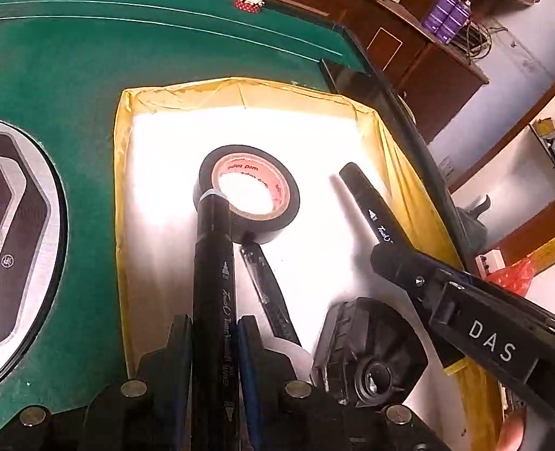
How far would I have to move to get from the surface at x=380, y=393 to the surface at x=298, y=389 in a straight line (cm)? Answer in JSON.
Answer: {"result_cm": 9.0}
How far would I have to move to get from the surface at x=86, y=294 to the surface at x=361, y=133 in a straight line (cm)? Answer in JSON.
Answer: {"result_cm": 21.8}
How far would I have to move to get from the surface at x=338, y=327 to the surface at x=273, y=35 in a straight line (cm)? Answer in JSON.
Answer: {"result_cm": 33.8}
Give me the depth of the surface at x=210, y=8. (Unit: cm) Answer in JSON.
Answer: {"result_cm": 33.9}
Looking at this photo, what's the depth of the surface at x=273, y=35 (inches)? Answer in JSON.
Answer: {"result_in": 13.9}
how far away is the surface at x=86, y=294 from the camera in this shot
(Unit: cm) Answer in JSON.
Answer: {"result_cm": 13.5}
